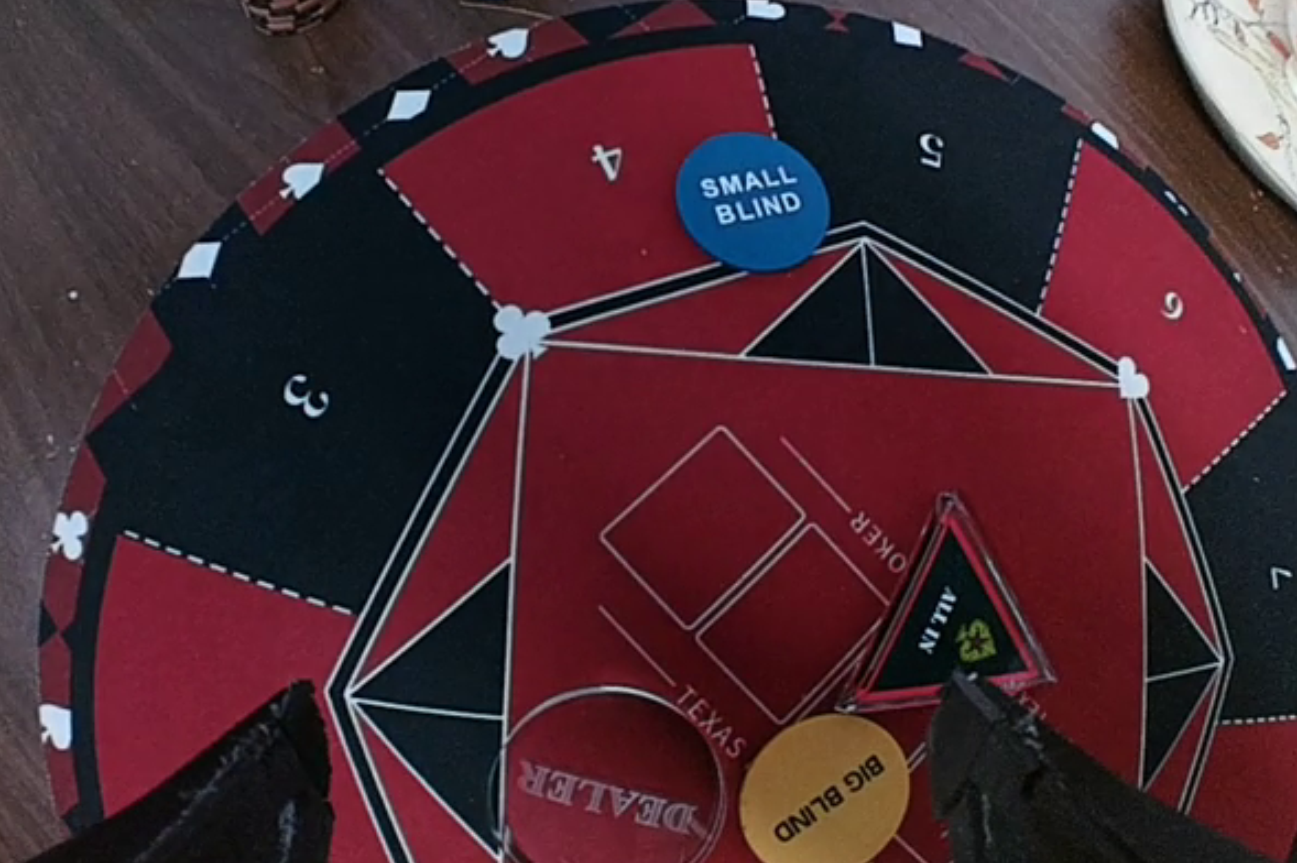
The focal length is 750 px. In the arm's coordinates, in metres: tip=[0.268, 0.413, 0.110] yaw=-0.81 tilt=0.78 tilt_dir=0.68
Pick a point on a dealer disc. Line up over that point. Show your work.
Dealer disc: at (611, 782)
Going straight down, the gripper lands at: (607, 678)
Offset right in the image ≈ 0.001 m
Offset up in the image ≈ -0.028 m
Image right, in the arm's axes = (cos(yaw), sin(yaw)) = (cos(-0.81), sin(-0.81)) = (0.689, -0.724)
Image up, in the arm's axes = (-sin(yaw), cos(yaw)) = (0.724, 0.689)
Move = offset right × image right + offset up × image up = 0.001 × (0.689, -0.724) + (-0.028) × (0.724, 0.689) = (-0.020, -0.020) m
Target = tip + move = (0.268, 0.413) + (-0.020, -0.020) = (0.248, 0.393) m
Distance to move = √((-0.020)² + (-0.020)²) = 0.028 m
Lined up already (within 0.02 m)? 0.028 ≥ 0.02, so no
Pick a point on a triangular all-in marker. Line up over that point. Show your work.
Triangular all-in marker: at (954, 617)
Going straight down, the gripper lands at: (607, 678)
Offset right in the image ≈ 0.098 m
Offset up in the image ≈ 0.010 m
Image right, in the arm's axes = (cos(yaw), sin(yaw)) = (cos(-0.81), sin(-0.81)) = (0.689, -0.724)
Image up, in the arm's axes = (-sin(yaw), cos(yaw)) = (0.724, 0.689)
Move = offset right × image right + offset up × image up = 0.098 × (0.689, -0.724) + 0.010 × (0.724, 0.689) = (0.075, -0.064) m
Target = tip + move = (0.268, 0.413) + (0.075, -0.064) = (0.343, 0.349) m
Distance to move = √(0.075² + (-0.064)²) = 0.099 m
Lined up already (within 0.02 m)? 0.099 ≥ 0.02, so no
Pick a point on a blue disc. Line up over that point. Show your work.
Blue disc: at (754, 201)
Going straight down, the gripper lands at: (607, 678)
Offset right in the image ≈ 0.045 m
Offset up in the image ≈ 0.136 m
Image right, in the arm's axes = (cos(yaw), sin(yaw)) = (cos(-0.81), sin(-0.81)) = (0.689, -0.724)
Image up, in the arm's axes = (-sin(yaw), cos(yaw)) = (0.724, 0.689)
Move = offset right × image right + offset up × image up = 0.045 × (0.689, -0.724) + 0.136 × (0.724, 0.689) = (0.129, 0.061) m
Target = tip + move = (0.268, 0.413) + (0.129, 0.061) = (0.397, 0.474) m
Distance to move = √(0.129² + 0.061²) = 0.143 m
Lined up already (within 0.02 m)? 0.143 ≥ 0.02, so no
